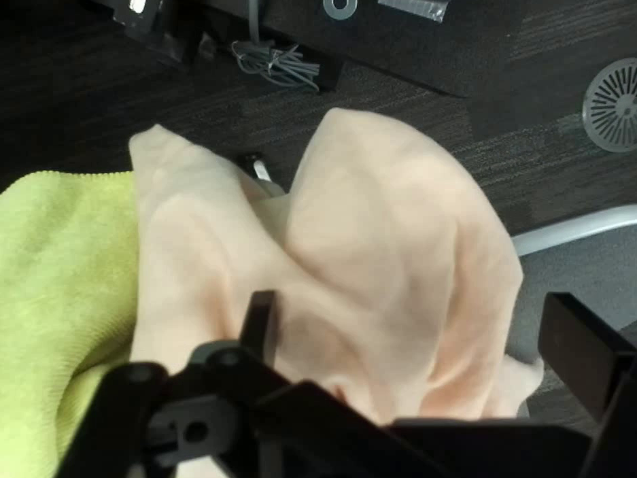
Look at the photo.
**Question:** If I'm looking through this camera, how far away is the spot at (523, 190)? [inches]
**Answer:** 52.6 inches

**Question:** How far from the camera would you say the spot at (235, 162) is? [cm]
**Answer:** 124.2 centimeters

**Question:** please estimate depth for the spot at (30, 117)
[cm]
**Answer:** 117.8 centimeters

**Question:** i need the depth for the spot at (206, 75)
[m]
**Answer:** 1.188 meters

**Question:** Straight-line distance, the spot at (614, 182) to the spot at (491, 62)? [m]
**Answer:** 1.265 meters

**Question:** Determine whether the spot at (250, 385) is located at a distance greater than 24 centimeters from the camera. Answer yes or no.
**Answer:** No

